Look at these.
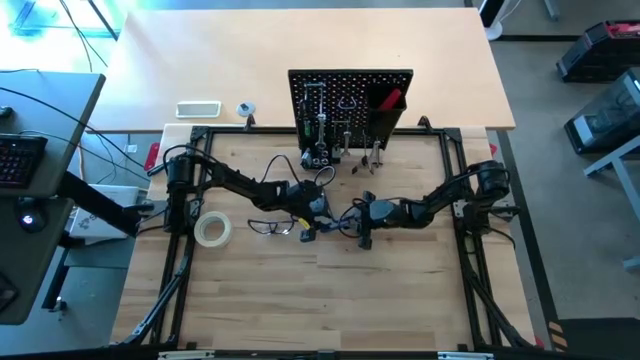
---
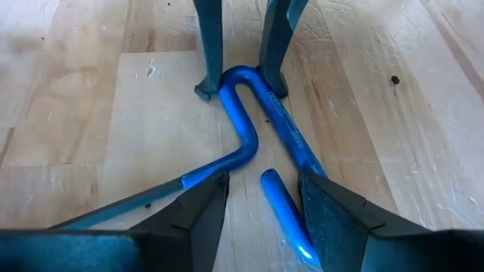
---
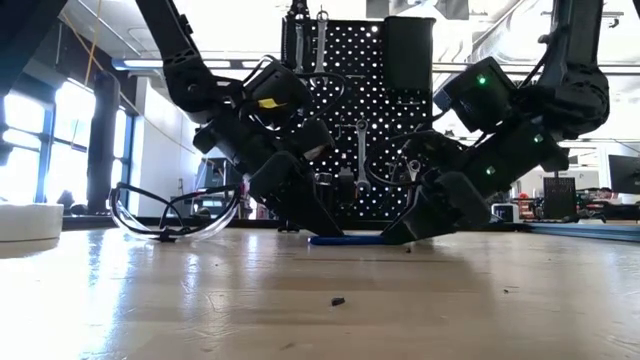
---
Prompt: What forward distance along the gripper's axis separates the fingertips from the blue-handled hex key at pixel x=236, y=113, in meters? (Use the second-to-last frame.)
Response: 0.02 m

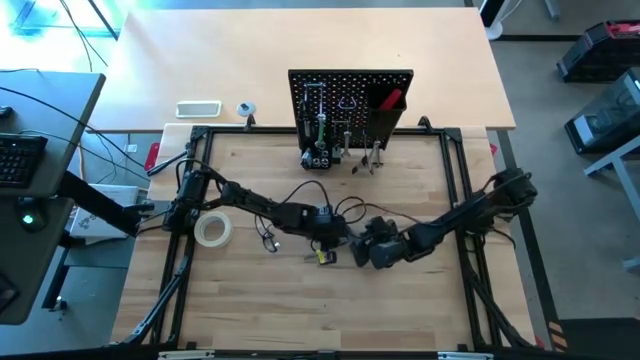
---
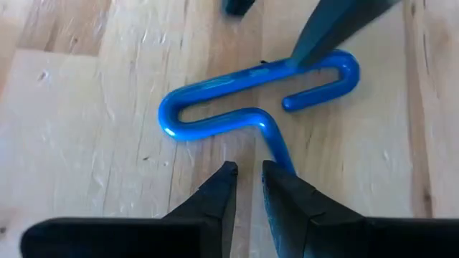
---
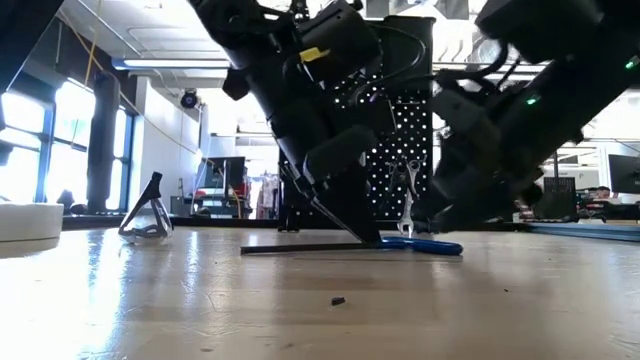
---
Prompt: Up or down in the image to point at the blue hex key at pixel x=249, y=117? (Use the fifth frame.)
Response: up

